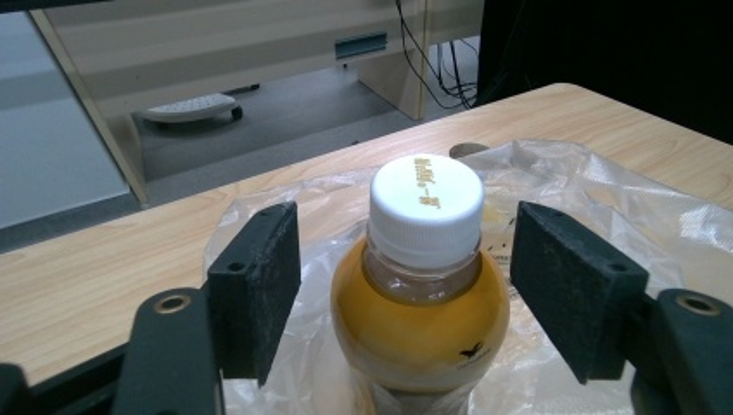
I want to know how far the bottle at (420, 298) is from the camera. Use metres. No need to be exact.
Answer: The depth is 0.10 m.
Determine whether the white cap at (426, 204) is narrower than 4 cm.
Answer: yes
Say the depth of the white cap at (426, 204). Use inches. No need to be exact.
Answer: Around 4 in.
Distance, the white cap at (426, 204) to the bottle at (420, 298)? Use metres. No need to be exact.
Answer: Somewhere around 0.03 m.
